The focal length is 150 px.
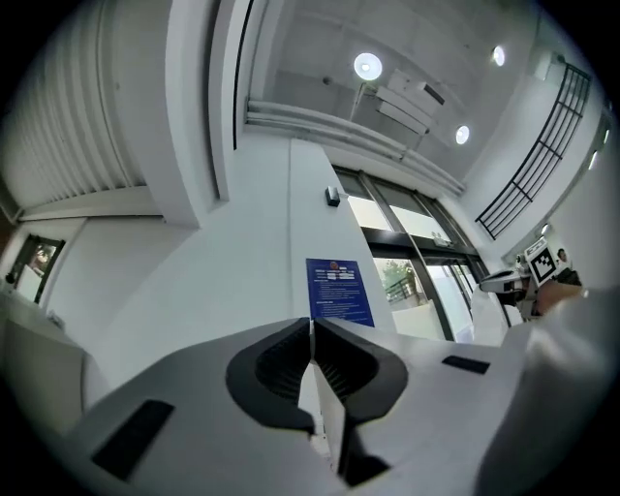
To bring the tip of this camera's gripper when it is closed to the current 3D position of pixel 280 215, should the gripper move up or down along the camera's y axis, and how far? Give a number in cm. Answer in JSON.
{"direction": "up", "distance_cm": 25.6}

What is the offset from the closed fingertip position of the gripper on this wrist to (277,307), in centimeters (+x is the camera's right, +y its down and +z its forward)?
(-14.4, 19.4, 45.7)

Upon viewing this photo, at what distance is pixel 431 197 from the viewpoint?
3.518 meters

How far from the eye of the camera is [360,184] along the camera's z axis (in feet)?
8.435

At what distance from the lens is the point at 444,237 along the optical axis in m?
2.288

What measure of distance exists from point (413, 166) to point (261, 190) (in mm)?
3858

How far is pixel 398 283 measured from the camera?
131.3 cm

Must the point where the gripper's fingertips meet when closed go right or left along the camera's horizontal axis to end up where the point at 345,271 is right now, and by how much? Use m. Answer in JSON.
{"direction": "right", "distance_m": 0.173}

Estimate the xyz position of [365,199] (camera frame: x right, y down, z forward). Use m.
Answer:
(0.887, -0.781, 2.225)

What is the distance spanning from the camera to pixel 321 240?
84.7 centimetres

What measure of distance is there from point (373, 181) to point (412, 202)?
1054 millimetres

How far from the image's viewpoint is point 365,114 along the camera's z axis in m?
2.401

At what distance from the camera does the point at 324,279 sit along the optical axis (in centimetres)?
69.2

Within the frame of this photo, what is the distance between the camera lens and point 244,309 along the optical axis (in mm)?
529

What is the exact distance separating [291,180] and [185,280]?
3.520 ft

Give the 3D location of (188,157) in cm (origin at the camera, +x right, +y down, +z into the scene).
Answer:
(-56.4, -41.5, 49.4)

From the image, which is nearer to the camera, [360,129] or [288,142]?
[288,142]

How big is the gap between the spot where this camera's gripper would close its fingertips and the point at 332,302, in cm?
56.0

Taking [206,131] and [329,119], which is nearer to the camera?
[206,131]

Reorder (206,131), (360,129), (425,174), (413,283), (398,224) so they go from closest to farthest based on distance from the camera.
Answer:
1. (206,131)
2. (413,283)
3. (398,224)
4. (360,129)
5. (425,174)

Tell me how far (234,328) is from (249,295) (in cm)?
14.4

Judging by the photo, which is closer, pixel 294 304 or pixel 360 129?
pixel 294 304

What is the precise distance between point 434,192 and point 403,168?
1.516 m

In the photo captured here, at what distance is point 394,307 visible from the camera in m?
1.133

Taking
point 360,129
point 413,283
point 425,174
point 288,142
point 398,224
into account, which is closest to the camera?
point 413,283

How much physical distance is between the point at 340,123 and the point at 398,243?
92.87 inches

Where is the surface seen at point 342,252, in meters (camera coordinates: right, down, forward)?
(0.182, 0.030, 0.830)
